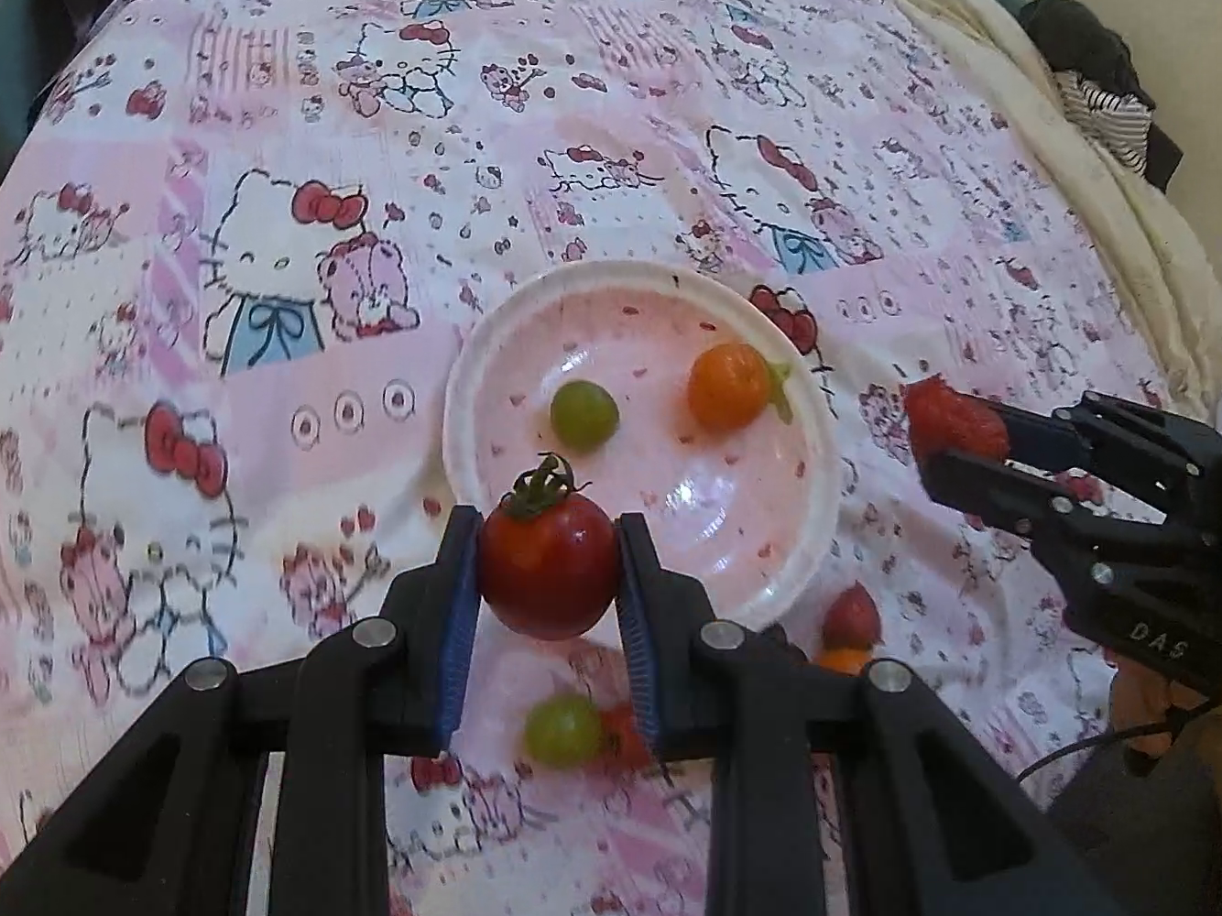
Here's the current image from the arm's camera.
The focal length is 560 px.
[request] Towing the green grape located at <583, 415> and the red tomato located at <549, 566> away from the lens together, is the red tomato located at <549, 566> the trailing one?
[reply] yes
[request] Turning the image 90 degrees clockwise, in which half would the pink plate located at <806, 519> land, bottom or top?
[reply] bottom
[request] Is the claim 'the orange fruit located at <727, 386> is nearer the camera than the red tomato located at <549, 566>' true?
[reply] no
